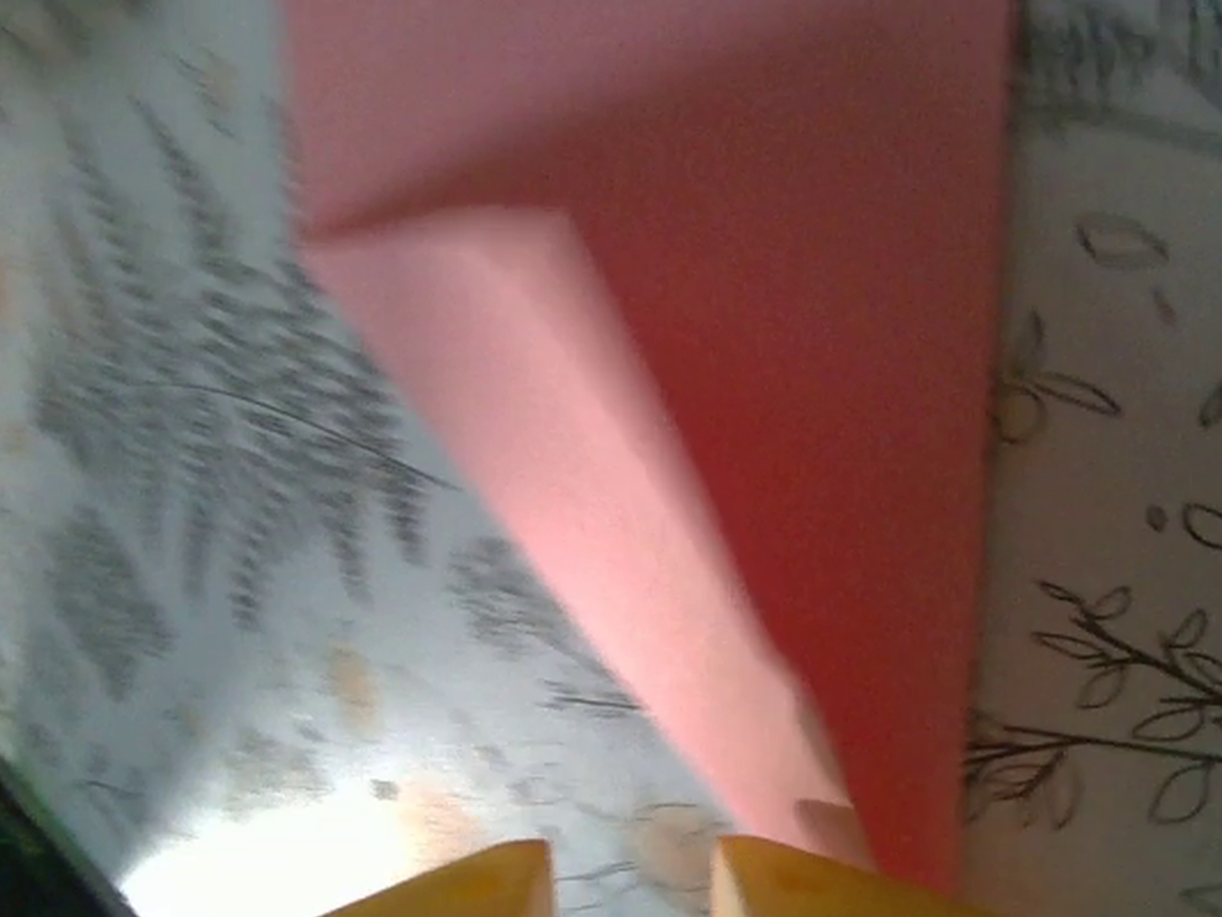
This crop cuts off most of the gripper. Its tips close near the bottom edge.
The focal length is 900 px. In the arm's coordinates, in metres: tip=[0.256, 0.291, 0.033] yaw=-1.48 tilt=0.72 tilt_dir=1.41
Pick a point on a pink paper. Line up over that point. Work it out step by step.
Pink paper: pixel (768, 162)
Where the gripper would land: (739, 800)
Offset right in the picture ≈ 0.003 m
Offset up in the picture ≈ 0.071 m
Picture right, in the arm's axes = (cos(yaw), sin(yaw)) = (cos(-1.48), sin(-1.48)) = (0.091, -0.996)
Picture up, in the arm's axes = (-sin(yaw), cos(yaw)) = (0.996, 0.091)
Move = offset right × picture right + offset up × picture up = 0.003 × (0.091, -0.996) + 0.071 × (0.996, 0.091) = (0.071, 0.003) m
Target = tip + move = (0.256, 0.291) + (0.071, 0.003) = (0.327, 0.294) m
Length of the move = √(0.071² + 0.003²) = 0.071 m
Lined up before moving (within 0.02 m)? 0.071 ≥ 0.02, so no
